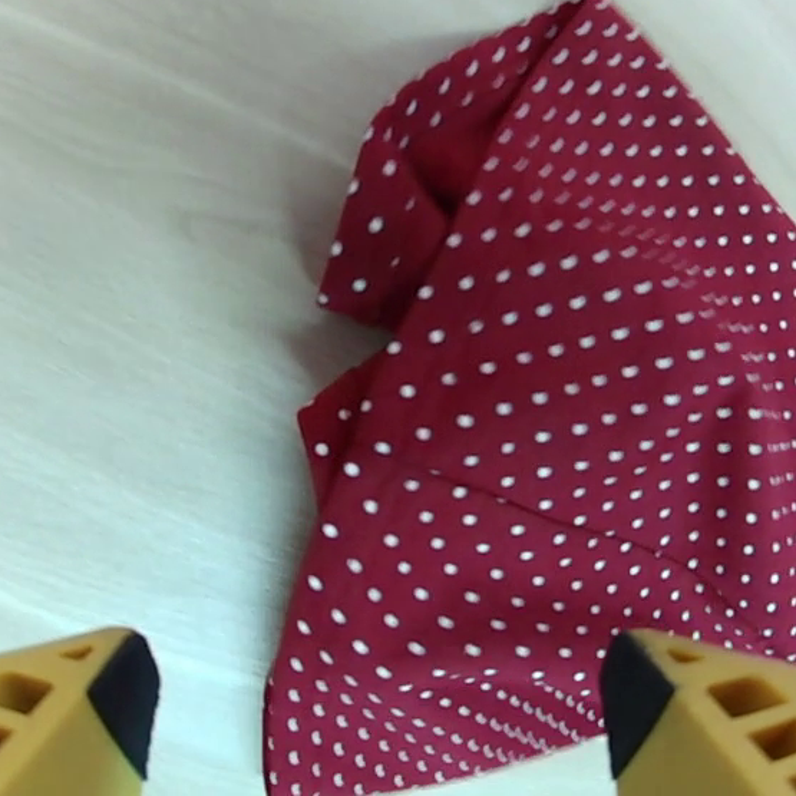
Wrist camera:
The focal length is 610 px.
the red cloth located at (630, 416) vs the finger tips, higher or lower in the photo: higher
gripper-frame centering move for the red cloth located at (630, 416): right 4 inches and down 1 inch
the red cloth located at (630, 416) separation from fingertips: 6 inches
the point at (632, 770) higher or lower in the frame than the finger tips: lower
